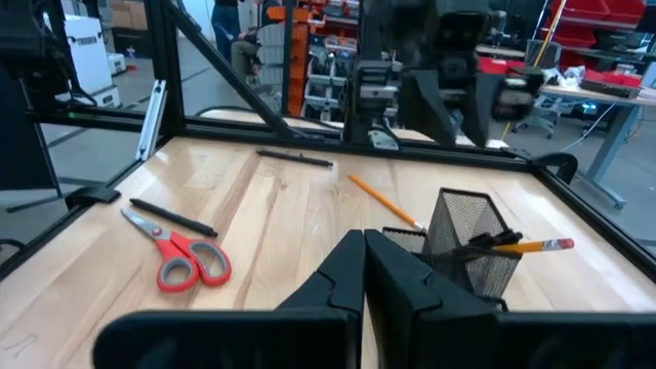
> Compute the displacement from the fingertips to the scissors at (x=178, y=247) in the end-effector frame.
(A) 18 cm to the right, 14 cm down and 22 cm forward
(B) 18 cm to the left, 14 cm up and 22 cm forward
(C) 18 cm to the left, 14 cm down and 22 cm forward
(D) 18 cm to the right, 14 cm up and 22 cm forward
C
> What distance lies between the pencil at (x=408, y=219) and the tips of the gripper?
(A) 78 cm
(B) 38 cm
B
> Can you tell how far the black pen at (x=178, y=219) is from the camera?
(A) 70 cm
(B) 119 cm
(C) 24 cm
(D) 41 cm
D
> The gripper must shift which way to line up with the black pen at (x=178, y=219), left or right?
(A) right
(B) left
B
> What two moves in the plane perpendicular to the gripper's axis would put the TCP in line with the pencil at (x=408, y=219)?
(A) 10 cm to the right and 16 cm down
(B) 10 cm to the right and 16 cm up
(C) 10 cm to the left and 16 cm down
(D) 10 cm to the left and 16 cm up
A
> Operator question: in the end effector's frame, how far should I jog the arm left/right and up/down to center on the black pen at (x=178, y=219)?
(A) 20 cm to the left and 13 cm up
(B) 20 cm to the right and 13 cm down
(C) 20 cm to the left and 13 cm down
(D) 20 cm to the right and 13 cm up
C
